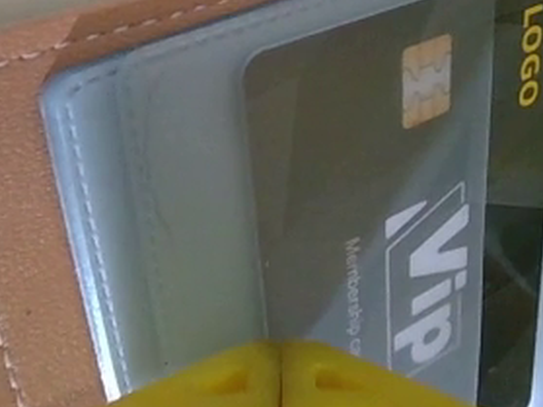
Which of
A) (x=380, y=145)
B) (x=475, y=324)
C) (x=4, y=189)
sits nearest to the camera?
(x=4, y=189)

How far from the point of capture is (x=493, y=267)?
0.120m

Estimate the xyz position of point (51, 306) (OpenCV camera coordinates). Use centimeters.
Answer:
(-2.3, 1.1, 8.3)

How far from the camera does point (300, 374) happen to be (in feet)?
0.273

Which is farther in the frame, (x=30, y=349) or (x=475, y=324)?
(x=475, y=324)

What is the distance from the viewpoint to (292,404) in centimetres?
7.7

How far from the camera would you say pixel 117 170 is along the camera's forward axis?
0.077 meters

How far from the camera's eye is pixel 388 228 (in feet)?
0.334

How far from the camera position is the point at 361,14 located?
0.086 metres

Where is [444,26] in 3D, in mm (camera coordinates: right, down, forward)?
(22, -22, 94)

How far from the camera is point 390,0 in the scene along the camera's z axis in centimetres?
8.8

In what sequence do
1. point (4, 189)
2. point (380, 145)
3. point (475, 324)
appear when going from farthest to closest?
point (475, 324) > point (380, 145) > point (4, 189)

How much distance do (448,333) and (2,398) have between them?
0.065 m

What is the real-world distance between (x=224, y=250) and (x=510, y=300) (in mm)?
59

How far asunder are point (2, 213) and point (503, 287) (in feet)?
0.264

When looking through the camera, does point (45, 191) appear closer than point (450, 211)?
Yes

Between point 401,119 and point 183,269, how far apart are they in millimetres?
33

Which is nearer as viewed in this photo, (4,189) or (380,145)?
(4,189)

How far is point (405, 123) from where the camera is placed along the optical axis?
96 millimetres

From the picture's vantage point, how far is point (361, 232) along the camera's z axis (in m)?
0.099

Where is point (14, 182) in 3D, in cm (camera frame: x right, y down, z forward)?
(-2.5, -0.2, 7.5)

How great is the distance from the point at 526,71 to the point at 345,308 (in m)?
0.042

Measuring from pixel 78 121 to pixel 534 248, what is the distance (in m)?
0.082
